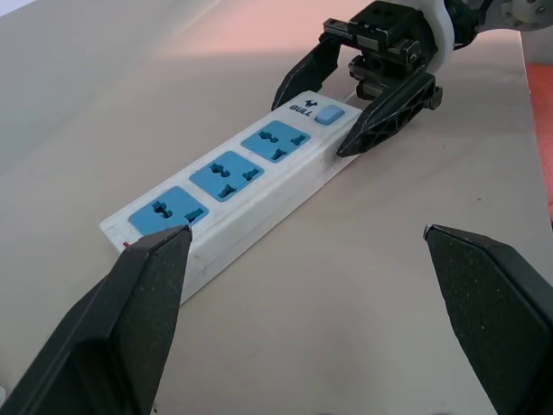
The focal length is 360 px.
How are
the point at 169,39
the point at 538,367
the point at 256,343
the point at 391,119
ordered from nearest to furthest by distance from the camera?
the point at 538,367, the point at 256,343, the point at 391,119, the point at 169,39

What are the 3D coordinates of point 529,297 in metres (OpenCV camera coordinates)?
(0.045, 0.016, 0.063)

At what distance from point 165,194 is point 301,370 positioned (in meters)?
0.11

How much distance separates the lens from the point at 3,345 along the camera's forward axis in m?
0.17

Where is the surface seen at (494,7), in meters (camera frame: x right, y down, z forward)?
(0.152, -0.139, 0.247)

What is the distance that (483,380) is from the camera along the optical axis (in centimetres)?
7.6

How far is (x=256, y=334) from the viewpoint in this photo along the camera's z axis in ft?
0.54

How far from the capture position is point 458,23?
0.23m

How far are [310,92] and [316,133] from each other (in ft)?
0.15

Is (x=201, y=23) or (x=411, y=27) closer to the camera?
(x=411, y=27)

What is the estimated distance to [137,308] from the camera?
0.07m

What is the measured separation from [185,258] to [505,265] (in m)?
0.08

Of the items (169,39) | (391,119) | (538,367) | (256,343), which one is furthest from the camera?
(169,39)

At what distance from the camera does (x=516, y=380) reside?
6.6 centimetres

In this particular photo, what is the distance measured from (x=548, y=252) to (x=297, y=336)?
0.452ft

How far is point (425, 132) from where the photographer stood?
256mm

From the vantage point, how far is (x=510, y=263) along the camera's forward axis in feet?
0.23

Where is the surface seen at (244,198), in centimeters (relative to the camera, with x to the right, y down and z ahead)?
(-1.7, -0.5, 18.9)

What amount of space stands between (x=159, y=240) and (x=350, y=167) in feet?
0.58

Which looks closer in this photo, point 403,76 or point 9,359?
point 9,359

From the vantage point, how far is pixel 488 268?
74 mm

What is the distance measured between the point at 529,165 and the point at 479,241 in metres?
0.19

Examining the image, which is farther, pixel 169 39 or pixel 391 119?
pixel 169 39
